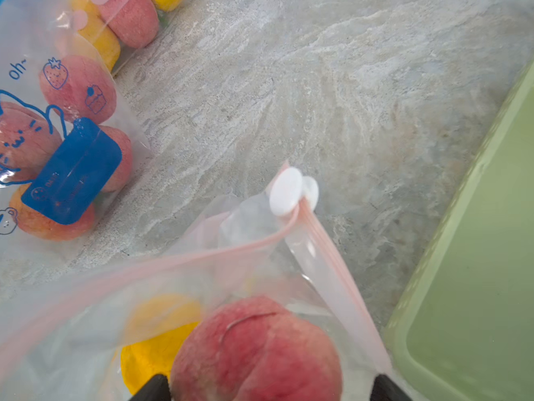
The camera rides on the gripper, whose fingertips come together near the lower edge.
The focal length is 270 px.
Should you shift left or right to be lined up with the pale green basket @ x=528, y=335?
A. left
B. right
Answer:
B
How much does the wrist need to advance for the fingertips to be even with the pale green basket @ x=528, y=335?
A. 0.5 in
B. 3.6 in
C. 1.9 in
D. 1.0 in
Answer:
B
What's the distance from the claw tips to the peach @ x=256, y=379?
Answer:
0.6 in.
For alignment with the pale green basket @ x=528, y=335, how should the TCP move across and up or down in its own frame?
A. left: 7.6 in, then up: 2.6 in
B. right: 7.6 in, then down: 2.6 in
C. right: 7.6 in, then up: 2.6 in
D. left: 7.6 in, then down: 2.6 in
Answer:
B
